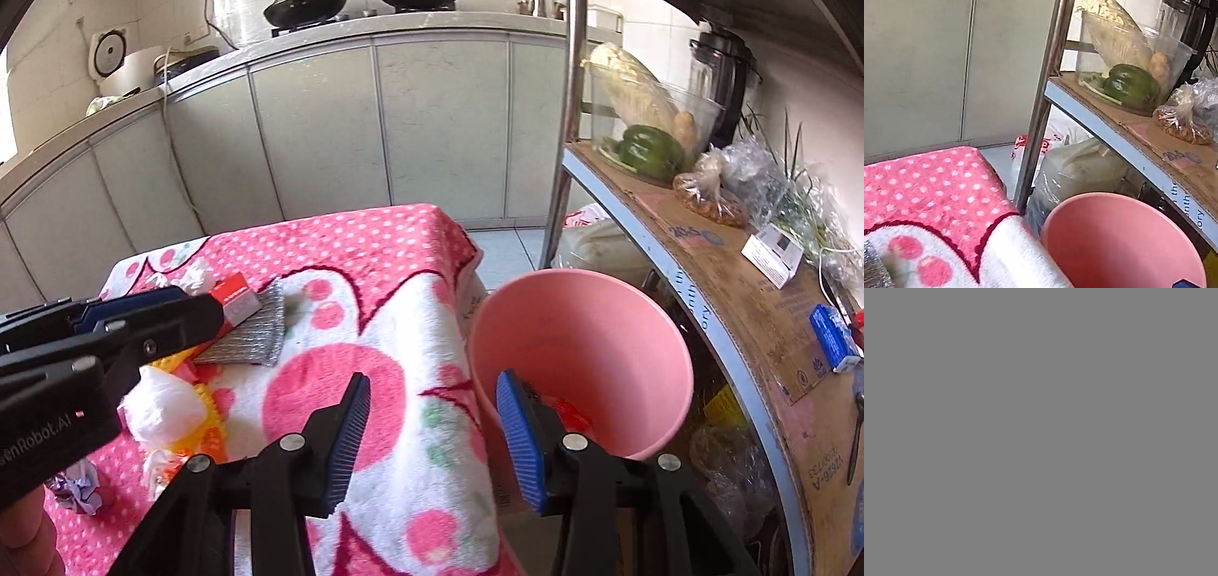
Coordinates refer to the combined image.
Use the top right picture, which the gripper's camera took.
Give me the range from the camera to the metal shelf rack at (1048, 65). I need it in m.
0.672 m
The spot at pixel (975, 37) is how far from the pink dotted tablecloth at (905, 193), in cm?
83.5 cm
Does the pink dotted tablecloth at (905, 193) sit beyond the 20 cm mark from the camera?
yes
